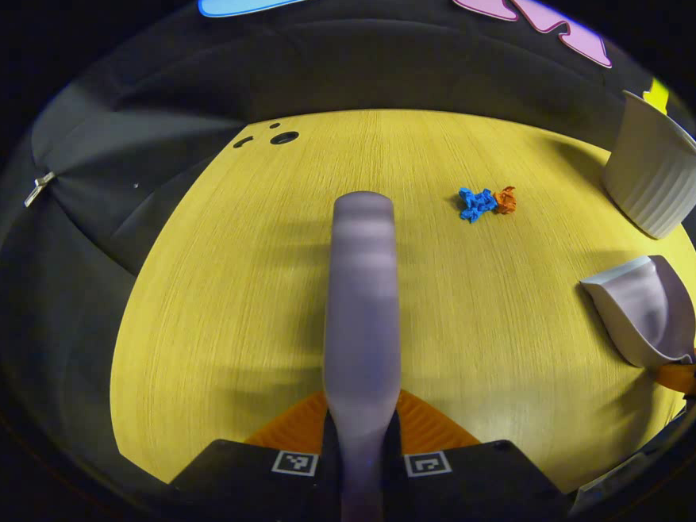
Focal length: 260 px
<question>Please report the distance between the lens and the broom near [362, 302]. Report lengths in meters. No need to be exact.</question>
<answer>0.11 m</answer>
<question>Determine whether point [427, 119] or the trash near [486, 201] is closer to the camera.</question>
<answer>the trash near [486, 201]</answer>
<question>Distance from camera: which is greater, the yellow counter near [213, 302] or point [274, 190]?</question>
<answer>point [274, 190]</answer>
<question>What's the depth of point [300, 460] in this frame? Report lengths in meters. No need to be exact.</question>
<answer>0.06 m</answer>
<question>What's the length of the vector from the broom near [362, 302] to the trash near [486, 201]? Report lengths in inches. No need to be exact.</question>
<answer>9 in</answer>
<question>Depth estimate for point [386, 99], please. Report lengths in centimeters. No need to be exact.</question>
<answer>43 cm</answer>
